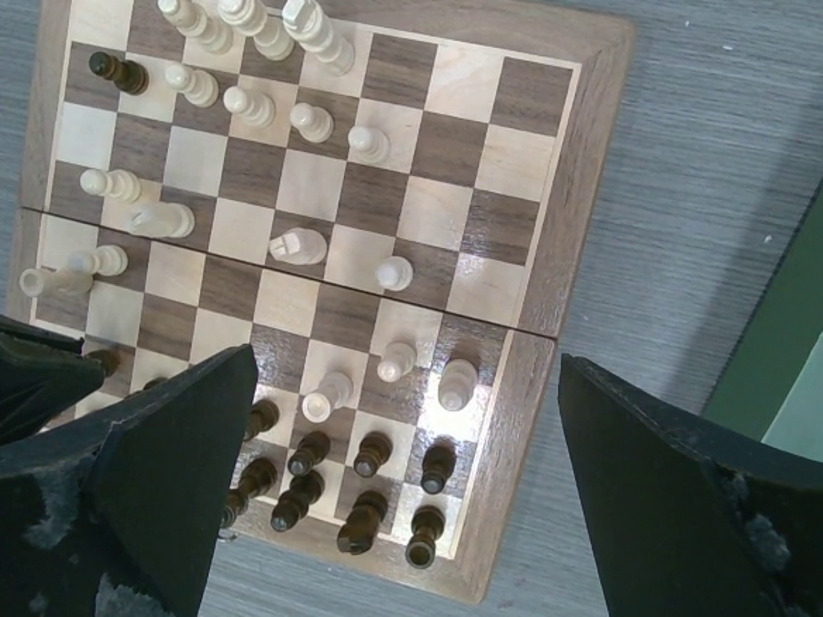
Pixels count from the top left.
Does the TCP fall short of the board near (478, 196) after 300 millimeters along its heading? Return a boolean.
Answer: false
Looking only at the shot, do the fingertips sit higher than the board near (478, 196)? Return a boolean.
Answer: false
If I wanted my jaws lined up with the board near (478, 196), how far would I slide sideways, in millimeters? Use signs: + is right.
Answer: 32
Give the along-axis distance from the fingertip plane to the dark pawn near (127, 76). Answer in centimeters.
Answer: 16.6
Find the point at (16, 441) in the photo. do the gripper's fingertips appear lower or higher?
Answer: higher
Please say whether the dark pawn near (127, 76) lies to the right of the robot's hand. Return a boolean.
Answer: false
